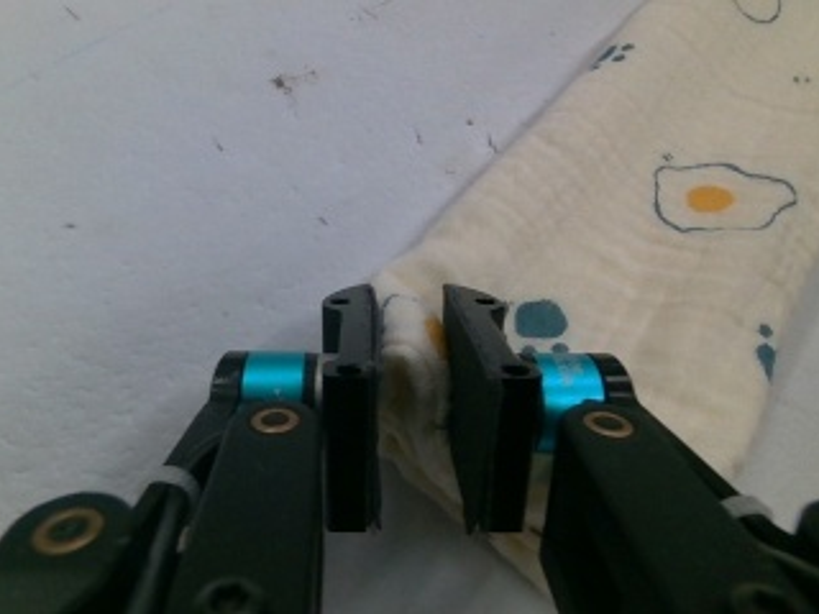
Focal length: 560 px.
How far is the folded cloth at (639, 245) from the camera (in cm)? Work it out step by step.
Real span ~ 8.1 cm
Edge pixels: (480, 177), (793, 311)
Span in the image = sqrt((793 - 480)**2 + (311 - 177)**2) = 340 px
Distance = focal length * real span / span in the image = 560 * 8.1 / 340 = 13.3 cm
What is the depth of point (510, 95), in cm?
16.2
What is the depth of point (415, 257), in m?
0.113
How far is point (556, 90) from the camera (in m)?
0.167
